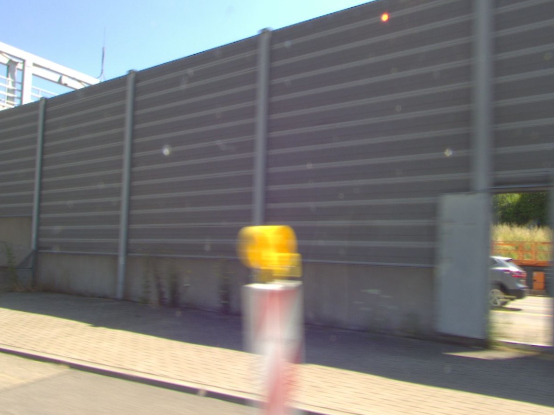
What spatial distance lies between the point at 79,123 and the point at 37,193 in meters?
2.47

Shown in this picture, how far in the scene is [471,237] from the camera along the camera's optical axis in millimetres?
6723

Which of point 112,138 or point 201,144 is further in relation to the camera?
point 112,138

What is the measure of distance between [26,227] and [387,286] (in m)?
11.1

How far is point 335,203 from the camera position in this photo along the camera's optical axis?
8.23m

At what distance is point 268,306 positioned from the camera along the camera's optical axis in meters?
8.70

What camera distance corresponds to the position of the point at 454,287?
6734 millimetres

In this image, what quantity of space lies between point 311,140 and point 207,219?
9.17 feet

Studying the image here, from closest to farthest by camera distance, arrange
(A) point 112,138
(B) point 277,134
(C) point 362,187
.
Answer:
(C) point 362,187 < (B) point 277,134 < (A) point 112,138

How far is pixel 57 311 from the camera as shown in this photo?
9430mm

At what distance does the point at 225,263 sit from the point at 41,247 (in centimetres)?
701

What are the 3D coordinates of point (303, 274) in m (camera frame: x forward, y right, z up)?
(8.35, 0.47, -1.14)

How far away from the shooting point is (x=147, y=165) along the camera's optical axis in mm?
11049

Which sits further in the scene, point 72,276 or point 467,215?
point 72,276

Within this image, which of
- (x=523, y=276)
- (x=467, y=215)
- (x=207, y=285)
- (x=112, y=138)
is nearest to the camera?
(x=467, y=215)

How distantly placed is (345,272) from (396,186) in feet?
5.27

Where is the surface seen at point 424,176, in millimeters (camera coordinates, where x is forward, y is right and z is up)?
(7361, 2286, 452)

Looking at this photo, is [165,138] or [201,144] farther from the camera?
[165,138]

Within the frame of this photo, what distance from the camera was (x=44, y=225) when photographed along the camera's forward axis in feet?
44.0

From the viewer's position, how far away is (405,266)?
7375 millimetres

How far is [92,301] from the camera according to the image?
36.5 ft

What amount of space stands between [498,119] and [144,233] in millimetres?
7691

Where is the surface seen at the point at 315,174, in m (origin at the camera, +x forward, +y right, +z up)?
(8.49, 0.68, 0.56)
